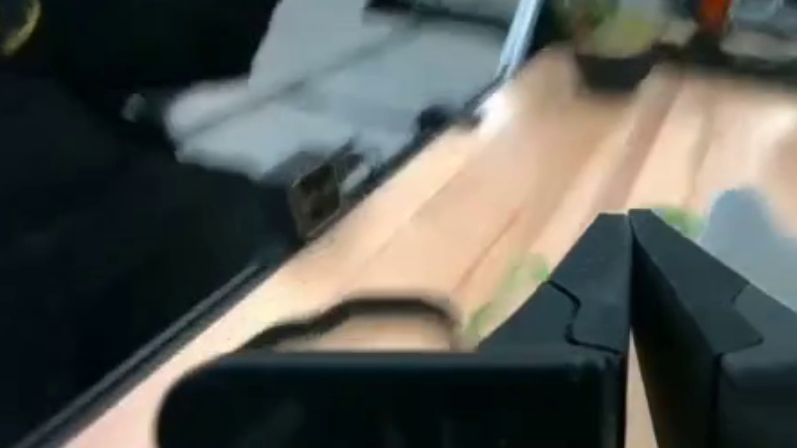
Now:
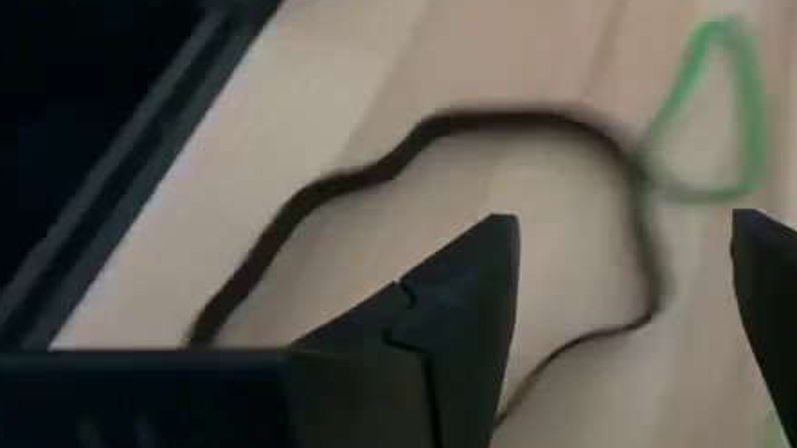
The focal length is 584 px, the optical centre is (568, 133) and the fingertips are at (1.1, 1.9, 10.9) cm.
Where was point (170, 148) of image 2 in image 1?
[204, 325]
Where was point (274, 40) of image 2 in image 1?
[282, 273]
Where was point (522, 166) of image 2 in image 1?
[395, 331]
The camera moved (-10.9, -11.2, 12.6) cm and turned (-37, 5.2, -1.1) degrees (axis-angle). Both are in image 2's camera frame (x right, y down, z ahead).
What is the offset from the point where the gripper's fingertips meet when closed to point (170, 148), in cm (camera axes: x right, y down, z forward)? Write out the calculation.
Match in image 1: (204, 325)
Lens distortion: small
Without the rotation = (204, 325) rotated by (37, -5.2, 1.1) degrees = (122, -75)
Shift in y = -75 − 148 = -223 px
Pixels from centre = -75 − 133 = -208 px
Depth = (focal length × move down − pixels from centre × move ahead) / shift = (584 × (-11.2) − (-208) × 12.6) / (-223) = (-6540.8 − (-2620.8)) / (-223) = -3920 / (-223) = 17.6 cm
Right of the camera = (x − centre x) × depth / focal length = (170 − 568) × 17.6 / 584 = -12.0 cm
Down from the camera = (y − centre y) × depth / focal length = (148 − 133) × 17.6 / 584 = 0.5 cm
From the fingertips = (right, down, depth) − fingertips = (-12.0, 0.5, 17.6) − (1.1, 1.9, 10.9) = (-13.1, -1.4, 6.7) cm
Between the fingers? no
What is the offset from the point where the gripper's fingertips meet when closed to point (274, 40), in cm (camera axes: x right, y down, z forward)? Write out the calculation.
Match in image 1: (282, 273)
Lens distortion: small
Without the rotation = (282, 273) rotated by (37, -5.2, 1.1) degrees = (191, -132)
Shift in y = -132 − 40 = -172 px
Pixels from centre = -132 − 133 = -265 px
Depth = (focal length × move down − pixels from centre × move ahead) / shift = (584 × (-11.2) − (-265) × 12.6) / (-172) = (-6540.8 − (-3339)) / (-172) = -3201.8 / (-172) = 18.6 cm
Right of the camera = (x − centre x) × depth / focal length = (274 − 568) × 18.6 / 584 = -9.4 cm
Down from the camera = (y − centre y) × depth / focal length = (40 − 133) × 18.6 / 584 = -3.0 cm
From the fingertips = (right, down, depth) − fingertips = (-9.4, -3.0, 18.6) − (1.1, 1.9, 10.9) = (-10.5, -4.9, 7.7) cm
Between the fingers? no
